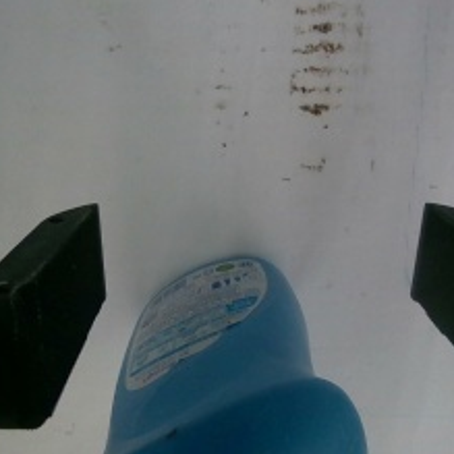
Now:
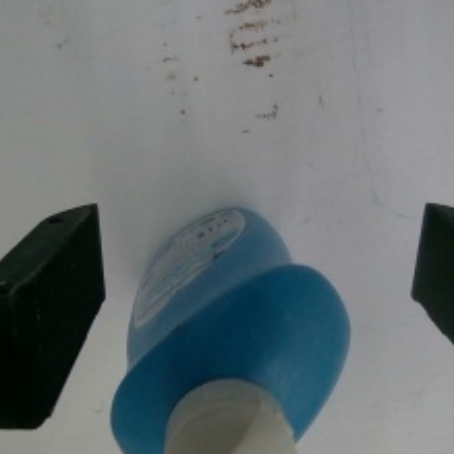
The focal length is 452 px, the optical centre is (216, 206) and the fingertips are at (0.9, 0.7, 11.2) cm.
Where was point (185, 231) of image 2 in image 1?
[199, 271]
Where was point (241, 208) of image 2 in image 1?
[263, 260]
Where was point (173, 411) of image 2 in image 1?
out of view
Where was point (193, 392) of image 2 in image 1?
out of view
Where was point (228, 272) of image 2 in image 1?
[241, 361]
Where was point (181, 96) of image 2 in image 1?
[226, 128]
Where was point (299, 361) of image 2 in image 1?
out of view
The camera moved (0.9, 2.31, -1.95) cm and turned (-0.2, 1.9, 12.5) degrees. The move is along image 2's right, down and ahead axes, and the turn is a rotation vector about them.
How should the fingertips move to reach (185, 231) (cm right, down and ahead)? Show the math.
Same point in image 1: (199, 271)
Lens distortion: small
Without the rotation = (199, 271) rotated by (0.2, -1.9, -12.5) degrees = (198, 273)
Shift in y = 273 - 231 = 42 px
Pixels from centre = 273 - 206 = 67 px
Depth = (focal length * move down - pixels from centre * move ahead) / shift = (452 * 2.31 - 67 * (-1.95)) / 42 = (1044.12 - (-130.65)) / 42 = 1174.77 / 42 = 28.0 cm
Right of the camera = (x - centre x) * depth / focal length = (185 - 216) * 28.0 / 452 = -1.9 cm
Down from the camera = (y - centre y) * depth / focal length = (231 - 206) * 28.0 / 452 = 1.5 cm
From the fingertips = (right, down, depth) - fingertips = (-1.9, 1.5, 28.0) - (0.9, 0.7, 11.2) = (-2.8, 0.8, 16.8) cm
If I closed now, would that point be between the fingertips? no
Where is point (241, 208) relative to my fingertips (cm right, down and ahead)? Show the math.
Same point in image 1: (263, 260)
Lens distortion: small
Without the rotation = (263, 260) rotated by (0.2, -1.9, -12.5) degrees = (258, 248)
Shift in y = 248 - 208 = 40 px
Pixels from centre = 248 - 206 = 42 px
Depth = (focal length * move down - pixels from centre * move ahead) / shift = (452 * 2.31 - 42 * (-1.95)) / 40 = (1044.12 - (-81.9)) / 40 = 1126.02 / 40 = 28.2 cm
Right of the camera = (x - centre x) * depth / focal length = (241 - 216) * 28.2 / 452 = 1.6 cm
Down from the camera = (y - centre y) * depth / focal length = (208 - 206) * 28.2 / 452 = 0.1 cm
From the fingertips = (right, down, depth) - fingertips = (1.6, 0.1, 28.2) - (0.9, 0.7, 11.2) = (0.7, -0.6, 17.0) cm
If I closed now, would that point be between the fingertips? no
